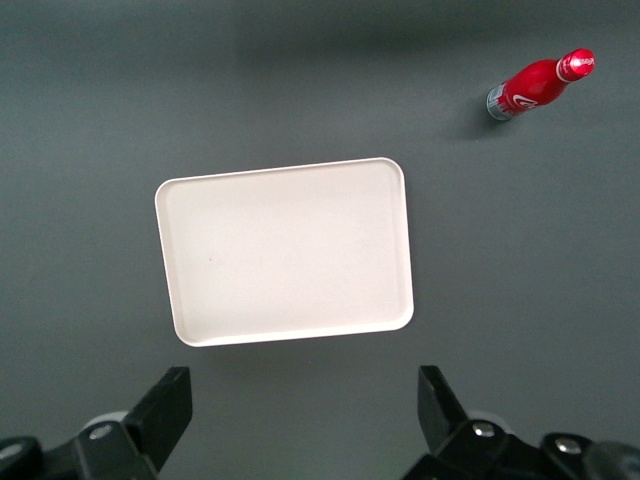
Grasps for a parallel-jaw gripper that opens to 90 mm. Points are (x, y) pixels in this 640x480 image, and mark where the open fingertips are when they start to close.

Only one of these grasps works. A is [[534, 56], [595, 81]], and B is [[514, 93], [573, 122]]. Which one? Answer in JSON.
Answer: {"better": "A", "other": "misses"}

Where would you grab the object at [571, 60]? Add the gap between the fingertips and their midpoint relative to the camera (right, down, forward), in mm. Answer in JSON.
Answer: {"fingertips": [[546, 54], [564, 97]], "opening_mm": 50, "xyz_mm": [250, -178, 413]}

